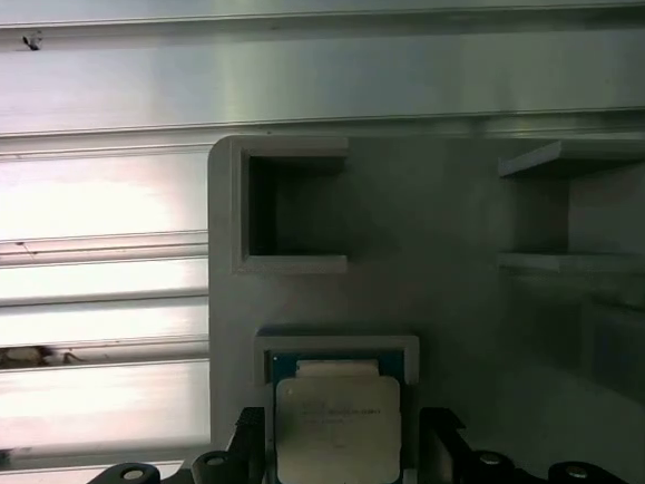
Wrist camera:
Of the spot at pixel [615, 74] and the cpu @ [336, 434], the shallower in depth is the cpu @ [336, 434].
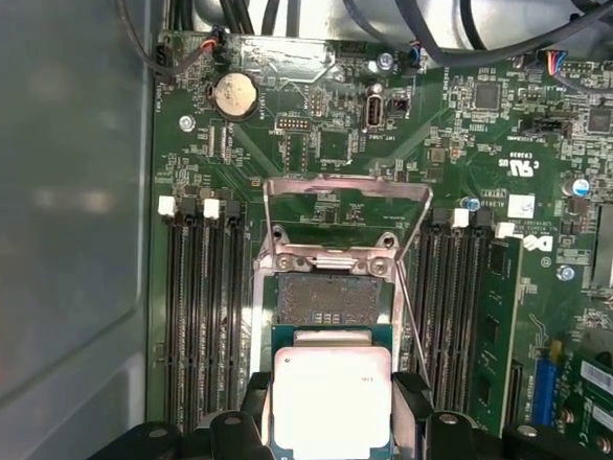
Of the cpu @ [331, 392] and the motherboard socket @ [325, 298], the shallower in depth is the cpu.
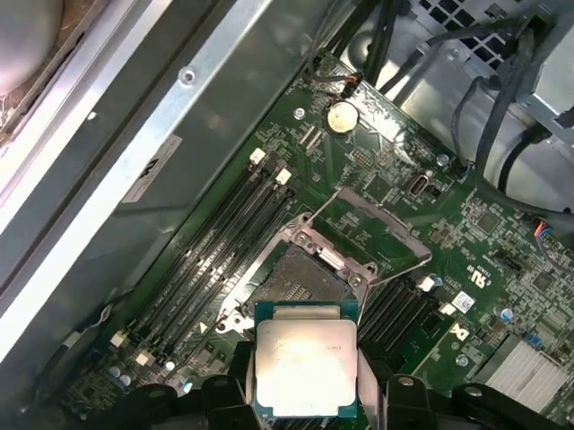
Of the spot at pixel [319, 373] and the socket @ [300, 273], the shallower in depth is the spot at pixel [319, 373].
